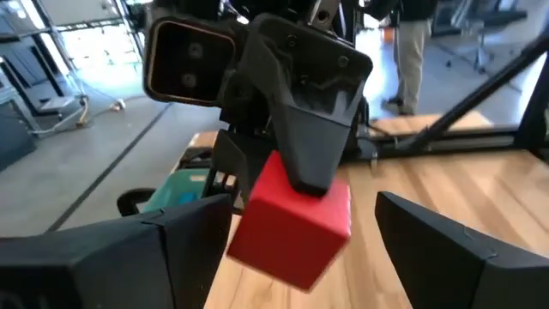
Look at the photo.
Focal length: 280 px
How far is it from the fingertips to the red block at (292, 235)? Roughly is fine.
3 cm.
